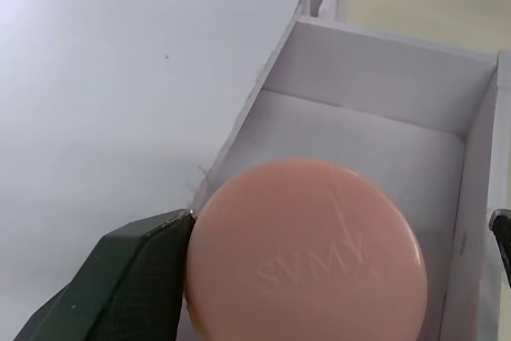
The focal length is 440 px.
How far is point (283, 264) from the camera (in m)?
0.086
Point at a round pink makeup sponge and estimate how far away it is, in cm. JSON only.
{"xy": [307, 278], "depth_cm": 8.5}
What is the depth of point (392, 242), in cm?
8.9
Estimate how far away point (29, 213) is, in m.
0.107
